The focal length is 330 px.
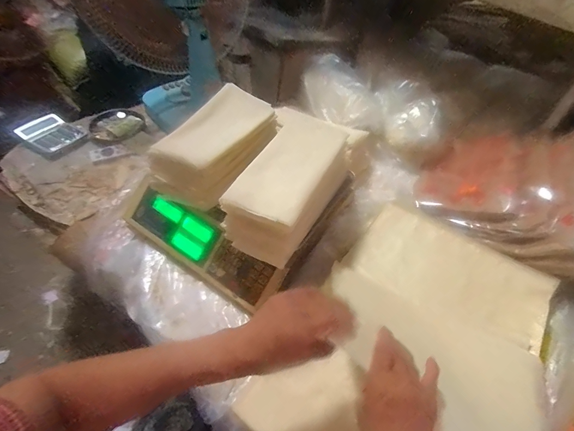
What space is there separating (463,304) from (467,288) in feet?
0.119

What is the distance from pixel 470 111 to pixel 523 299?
613 millimetres

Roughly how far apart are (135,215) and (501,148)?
83.4 centimetres

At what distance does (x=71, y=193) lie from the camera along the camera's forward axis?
2.516ft

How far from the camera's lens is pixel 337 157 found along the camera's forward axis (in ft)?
1.885

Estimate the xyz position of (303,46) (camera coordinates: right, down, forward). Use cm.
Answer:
(4.9, -47.7, 93.6)

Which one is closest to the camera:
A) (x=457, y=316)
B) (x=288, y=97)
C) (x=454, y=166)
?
(x=457, y=316)

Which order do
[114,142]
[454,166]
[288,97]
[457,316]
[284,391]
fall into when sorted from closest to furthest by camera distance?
[284,391], [457,316], [454,166], [114,142], [288,97]

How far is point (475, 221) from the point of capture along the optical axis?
64.9 centimetres

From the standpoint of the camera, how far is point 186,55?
0.888 metres

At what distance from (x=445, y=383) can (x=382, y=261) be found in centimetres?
22.2

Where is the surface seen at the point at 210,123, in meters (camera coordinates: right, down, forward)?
(-0.141, -0.170, 0.620)

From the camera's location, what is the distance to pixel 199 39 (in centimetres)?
86.8

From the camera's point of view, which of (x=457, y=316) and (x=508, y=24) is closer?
(x=457, y=316)

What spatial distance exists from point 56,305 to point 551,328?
4.232 feet

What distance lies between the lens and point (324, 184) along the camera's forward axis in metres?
0.529

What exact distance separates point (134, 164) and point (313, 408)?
0.681 meters

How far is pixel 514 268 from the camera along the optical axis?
23.57 inches

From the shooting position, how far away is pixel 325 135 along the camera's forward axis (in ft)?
1.977

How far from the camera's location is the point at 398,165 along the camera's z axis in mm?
799

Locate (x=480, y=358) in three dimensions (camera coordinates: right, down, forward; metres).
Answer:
(0.293, 0.215, 0.489)

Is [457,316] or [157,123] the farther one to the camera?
[157,123]

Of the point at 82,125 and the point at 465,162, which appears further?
the point at 82,125
